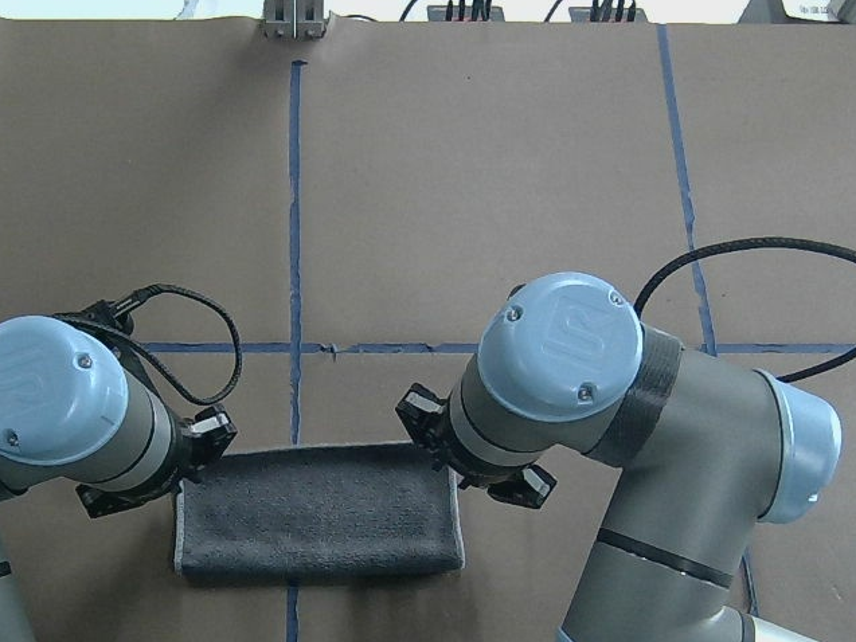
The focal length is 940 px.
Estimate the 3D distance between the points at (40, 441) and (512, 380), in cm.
24.4
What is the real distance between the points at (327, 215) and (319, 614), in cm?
40.3
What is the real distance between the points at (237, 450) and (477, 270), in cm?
30.2
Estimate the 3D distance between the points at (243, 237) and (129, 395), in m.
0.450
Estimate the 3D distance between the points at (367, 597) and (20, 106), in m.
0.635
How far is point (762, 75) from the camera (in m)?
1.019
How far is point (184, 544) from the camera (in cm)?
81.6
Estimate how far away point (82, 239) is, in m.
0.936
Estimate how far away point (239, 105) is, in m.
0.997
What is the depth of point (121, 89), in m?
1.007
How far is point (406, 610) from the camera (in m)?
0.812
